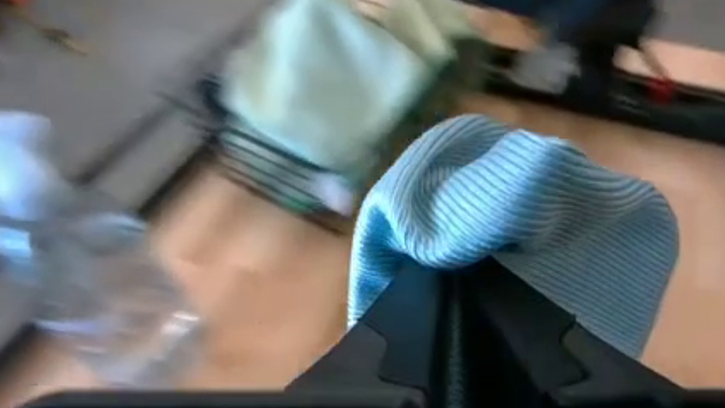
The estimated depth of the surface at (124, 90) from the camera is 217.8 centimetres.
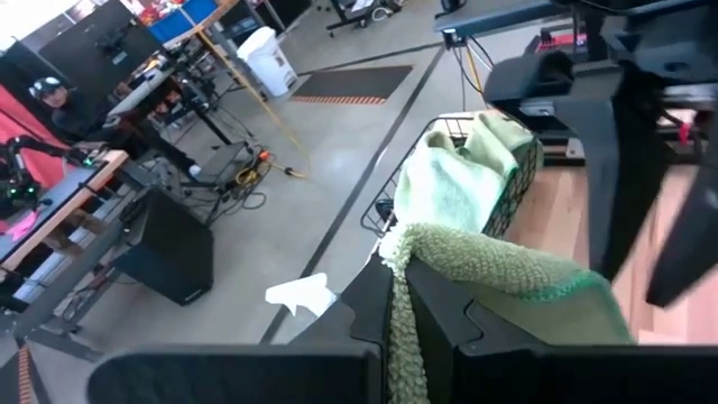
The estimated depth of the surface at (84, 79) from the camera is 261.2 centimetres.
